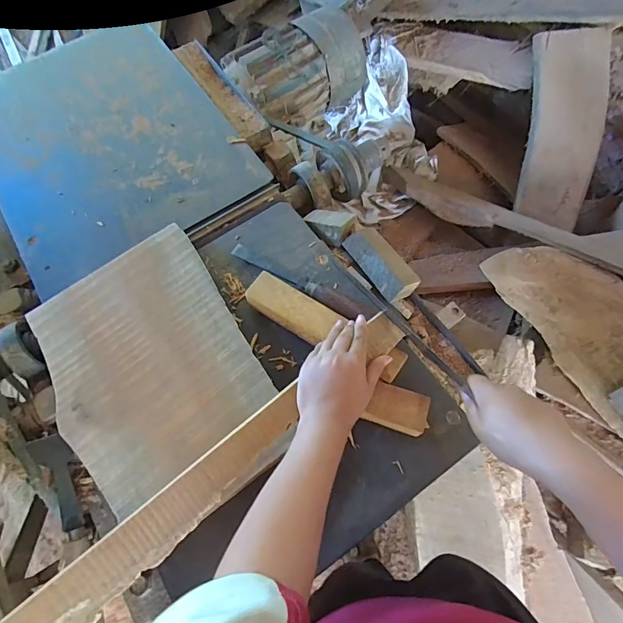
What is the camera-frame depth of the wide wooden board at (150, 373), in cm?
52.5
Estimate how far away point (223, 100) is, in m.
0.760
